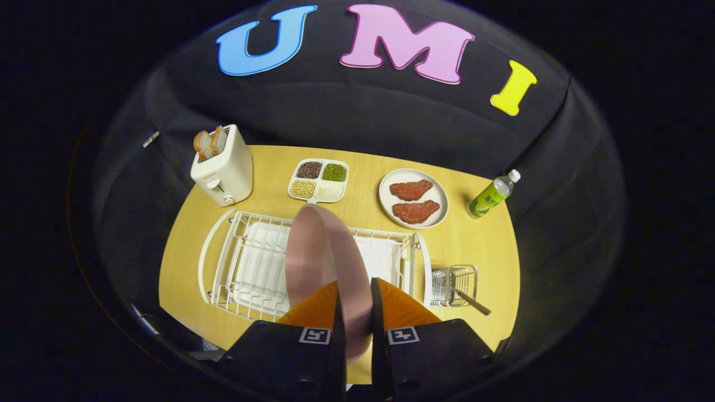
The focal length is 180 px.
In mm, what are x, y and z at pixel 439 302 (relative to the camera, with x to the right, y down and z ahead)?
(159, 219, 301)

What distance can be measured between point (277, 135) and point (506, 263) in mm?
931

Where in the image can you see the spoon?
(472,301)

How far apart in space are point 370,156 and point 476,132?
436 millimetres

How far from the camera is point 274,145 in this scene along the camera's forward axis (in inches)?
23.18

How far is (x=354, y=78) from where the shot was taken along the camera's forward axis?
0.398 meters

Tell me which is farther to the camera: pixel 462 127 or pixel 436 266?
pixel 462 127

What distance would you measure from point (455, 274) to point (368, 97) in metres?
0.605

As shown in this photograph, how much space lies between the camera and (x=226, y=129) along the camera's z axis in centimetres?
37.3

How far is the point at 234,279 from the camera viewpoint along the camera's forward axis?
0.316 meters

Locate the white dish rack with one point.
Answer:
[251, 268]

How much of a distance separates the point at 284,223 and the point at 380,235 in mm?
232

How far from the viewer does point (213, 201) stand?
0.420 meters

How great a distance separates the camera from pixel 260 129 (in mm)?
553

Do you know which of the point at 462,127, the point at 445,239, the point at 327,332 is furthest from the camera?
the point at 462,127

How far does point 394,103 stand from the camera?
1.577 feet

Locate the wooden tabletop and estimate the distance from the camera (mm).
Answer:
[475, 245], 437 mm

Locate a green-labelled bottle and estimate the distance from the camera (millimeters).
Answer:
[492, 195], 397 millimeters

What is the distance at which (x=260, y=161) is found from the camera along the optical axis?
1.761 ft

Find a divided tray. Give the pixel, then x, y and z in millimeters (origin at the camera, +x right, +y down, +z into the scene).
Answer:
(318, 180), at (-121, -92, 501)

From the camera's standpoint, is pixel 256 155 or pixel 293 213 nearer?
pixel 293 213

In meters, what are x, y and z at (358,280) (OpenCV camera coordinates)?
(-0.002, 0.050, 0.104)

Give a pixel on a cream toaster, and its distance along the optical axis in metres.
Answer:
(223, 167), 0.311 metres
